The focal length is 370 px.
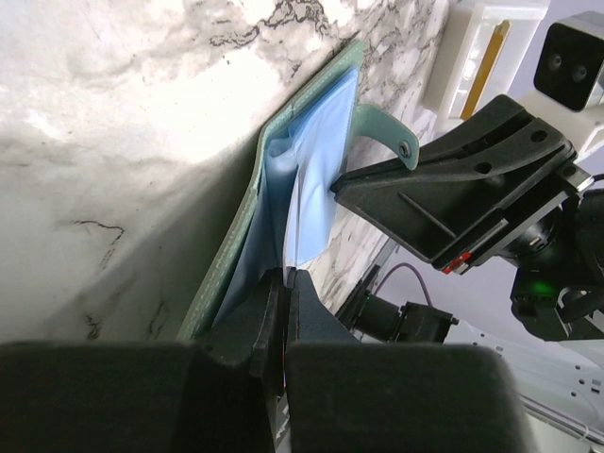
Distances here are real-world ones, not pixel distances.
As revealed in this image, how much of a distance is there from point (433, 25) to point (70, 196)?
0.33 metres

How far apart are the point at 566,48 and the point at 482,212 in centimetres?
10.4

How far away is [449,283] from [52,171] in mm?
858

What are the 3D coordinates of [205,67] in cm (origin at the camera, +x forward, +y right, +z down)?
(9.2, -2.5, -4.1)

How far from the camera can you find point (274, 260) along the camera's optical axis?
0.15 m

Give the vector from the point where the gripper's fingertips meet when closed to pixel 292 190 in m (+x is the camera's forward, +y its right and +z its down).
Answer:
(-0.003, 0.002, -0.035)

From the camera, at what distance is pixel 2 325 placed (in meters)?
0.07

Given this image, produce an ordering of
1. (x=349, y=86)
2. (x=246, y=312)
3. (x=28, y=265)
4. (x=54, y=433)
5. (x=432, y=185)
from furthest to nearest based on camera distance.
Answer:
(x=432, y=185)
(x=349, y=86)
(x=246, y=312)
(x=28, y=265)
(x=54, y=433)

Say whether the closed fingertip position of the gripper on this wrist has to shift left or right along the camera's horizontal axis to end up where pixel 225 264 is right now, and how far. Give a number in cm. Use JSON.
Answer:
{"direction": "left", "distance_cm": 1.8}

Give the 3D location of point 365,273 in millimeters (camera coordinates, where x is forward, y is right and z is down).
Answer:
(581, 95, 66)

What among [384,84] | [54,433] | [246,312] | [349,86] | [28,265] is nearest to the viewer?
[54,433]

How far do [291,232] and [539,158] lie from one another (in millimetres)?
141

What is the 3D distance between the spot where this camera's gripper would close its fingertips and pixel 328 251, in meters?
0.15

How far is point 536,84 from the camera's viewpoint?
0.23 metres

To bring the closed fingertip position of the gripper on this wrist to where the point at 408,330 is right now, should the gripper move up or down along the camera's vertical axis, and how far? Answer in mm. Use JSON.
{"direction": "down", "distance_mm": 126}

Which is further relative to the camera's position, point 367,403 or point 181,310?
point 181,310

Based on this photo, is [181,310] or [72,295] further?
[181,310]

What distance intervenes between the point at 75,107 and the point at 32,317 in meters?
0.04

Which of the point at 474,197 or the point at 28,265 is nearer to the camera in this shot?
the point at 28,265

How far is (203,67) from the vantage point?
0.09 metres

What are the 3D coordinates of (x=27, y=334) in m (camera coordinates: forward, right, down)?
(0.077, -0.058, 0.022)

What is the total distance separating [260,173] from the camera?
127 millimetres

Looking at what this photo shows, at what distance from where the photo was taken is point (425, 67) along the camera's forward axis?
345mm

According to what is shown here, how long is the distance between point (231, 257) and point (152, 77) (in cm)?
5.6

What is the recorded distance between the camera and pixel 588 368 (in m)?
0.45

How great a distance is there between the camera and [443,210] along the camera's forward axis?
213 mm

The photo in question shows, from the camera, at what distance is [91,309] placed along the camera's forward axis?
90 millimetres
